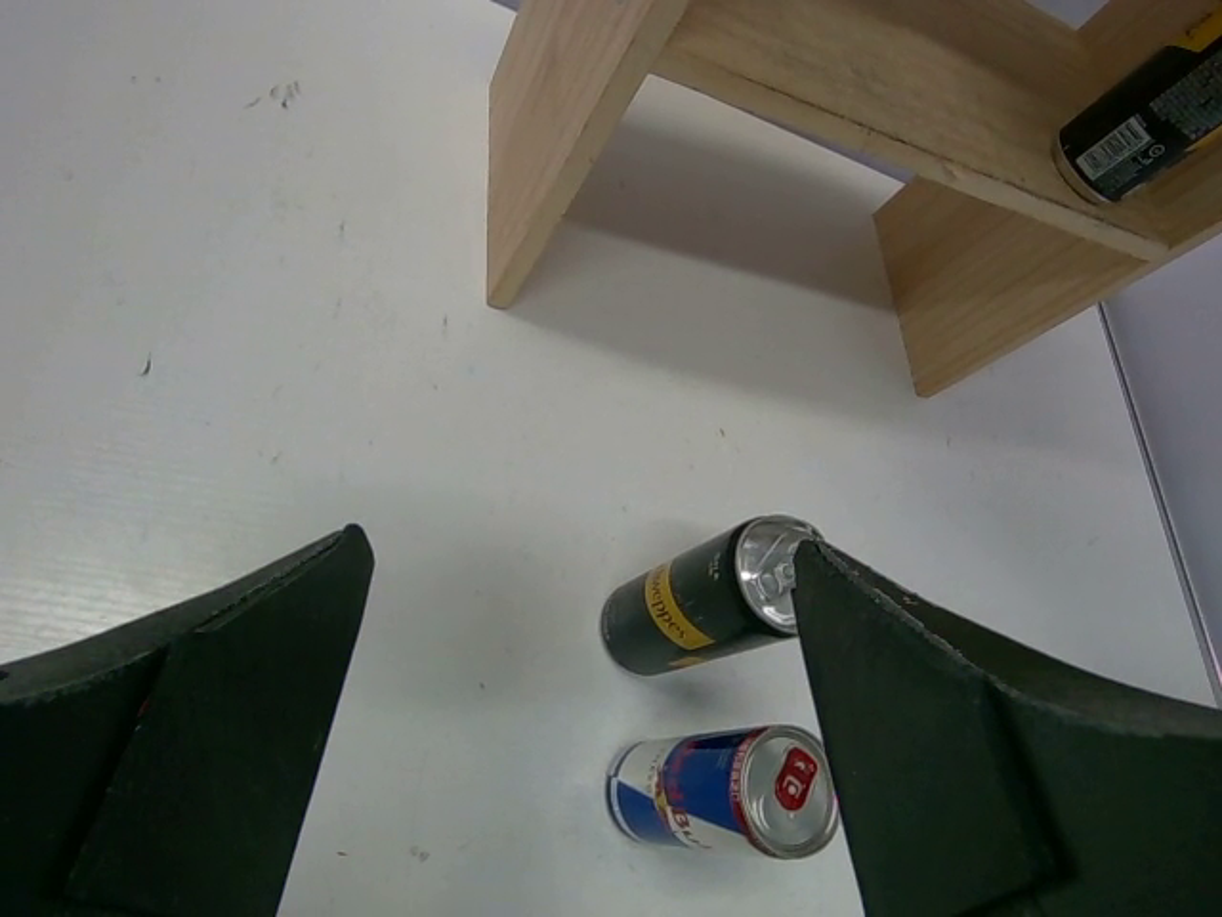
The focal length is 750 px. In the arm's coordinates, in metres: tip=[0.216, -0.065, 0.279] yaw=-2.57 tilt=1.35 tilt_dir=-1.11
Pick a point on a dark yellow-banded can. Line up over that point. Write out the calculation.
Dark yellow-banded can: pixel (1159, 115)
Going straight down, the gripper lands at: (357, 707)
Offset right in the image ≈ 0.325 m
Offset up in the image ≈ 0.291 m
Image right, in the arm's axes = (cos(yaw), sin(yaw)) = (cos(-2.57), sin(-2.57)) = (-0.841, -0.541)
Image up, in the arm's axes = (-sin(yaw), cos(yaw)) = (0.541, -0.841)
Move = offset right × image right + offset up × image up = 0.325 × (-0.841, -0.541) + 0.291 × (0.541, -0.841) = (-0.116, -0.421) m
Goal = tip + move = (0.216, -0.065) + (-0.116, -0.421) = (0.100, -0.486) m
Distance to move = √((-0.116)² + (-0.421)²) = 0.437 m
Lined up to begin with (within 0.02 m)? 0.437 ≥ 0.02, so no
